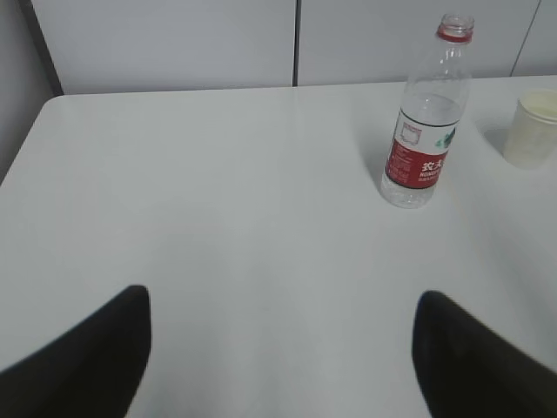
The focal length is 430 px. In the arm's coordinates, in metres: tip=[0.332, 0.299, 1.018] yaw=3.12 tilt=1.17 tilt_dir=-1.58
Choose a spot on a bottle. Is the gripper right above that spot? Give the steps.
Bottle: pixel (438, 86)
Where the gripper would land: below the picture
Offset right in the picture ≈ 0.145 m
Offset up in the picture ≈ 0.311 m
Picture right, in the arm's axes = (cos(yaw), sin(yaw)) = (cos(3.12), sin(3.12)) = (-1.000, 0.022)
Picture up, in the arm's axes = (-sin(yaw), cos(yaw)) = (-0.022, -1.000)
Move = offset right · picture right + offset up · picture up = 0.145 · (-1.000, 0.022) + 0.311 · (-0.022, -1.000) = (-0.152, -0.308) m
Target = tip + move = (0.332, 0.299) + (-0.152, -0.308) = (0.180, -0.009) m
Distance to move = √((-0.152)² + (-0.308)²) = 0.343 m
Lined up (within 0.02 m)? 0.343 ≥ 0.02, so no
